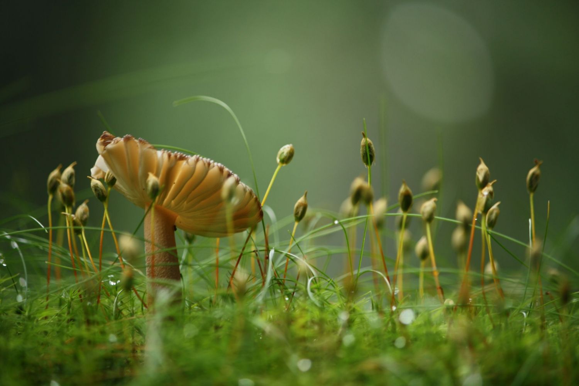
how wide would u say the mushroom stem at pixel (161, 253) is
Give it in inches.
Close to 0.3 in.
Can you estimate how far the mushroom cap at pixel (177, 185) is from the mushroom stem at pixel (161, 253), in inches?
Approximately 1.0 in.
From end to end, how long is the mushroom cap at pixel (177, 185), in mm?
It's 45 mm long.
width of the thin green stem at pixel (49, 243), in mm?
It measures about 1 mm.
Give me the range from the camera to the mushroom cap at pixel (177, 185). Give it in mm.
The mushroom cap at pixel (177, 185) sits about 141 mm away.
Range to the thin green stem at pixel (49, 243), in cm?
16.7 cm.
